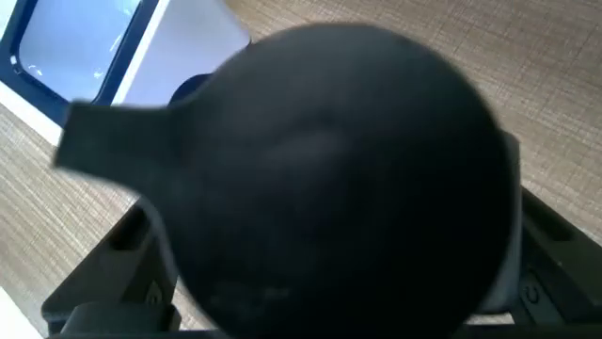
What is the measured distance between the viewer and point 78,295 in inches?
2.50

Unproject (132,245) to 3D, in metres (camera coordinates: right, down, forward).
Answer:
(-0.042, 0.019, 0.077)

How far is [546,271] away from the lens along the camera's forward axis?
0.07 m

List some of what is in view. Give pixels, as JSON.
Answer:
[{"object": "cap", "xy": [328, 169]}, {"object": "scanner", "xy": [85, 47]}]

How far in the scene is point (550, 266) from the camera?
0.07 meters

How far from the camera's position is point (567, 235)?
7.3cm

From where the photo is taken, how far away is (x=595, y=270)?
64 millimetres

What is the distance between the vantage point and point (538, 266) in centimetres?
7.2

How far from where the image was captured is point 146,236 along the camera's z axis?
3.11 inches

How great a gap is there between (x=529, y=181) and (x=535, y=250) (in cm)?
8.3

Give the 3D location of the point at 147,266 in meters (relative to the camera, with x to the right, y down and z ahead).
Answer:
(-0.037, 0.024, 0.074)

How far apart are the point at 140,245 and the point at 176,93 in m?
0.10

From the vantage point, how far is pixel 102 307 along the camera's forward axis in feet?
0.20
